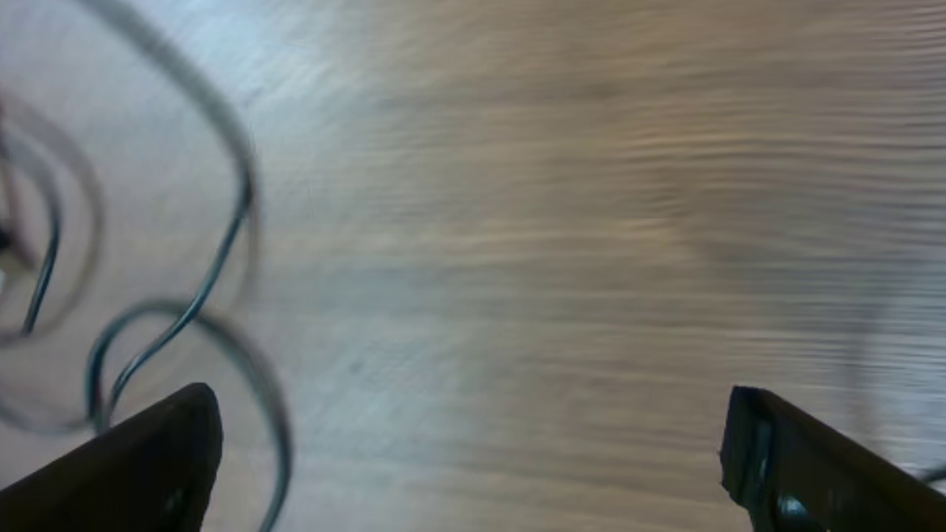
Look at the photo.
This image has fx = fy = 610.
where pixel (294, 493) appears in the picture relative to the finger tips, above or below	below
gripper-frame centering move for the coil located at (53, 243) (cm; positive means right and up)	(-17, -5)
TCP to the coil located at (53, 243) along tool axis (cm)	14
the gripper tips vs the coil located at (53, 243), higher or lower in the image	lower
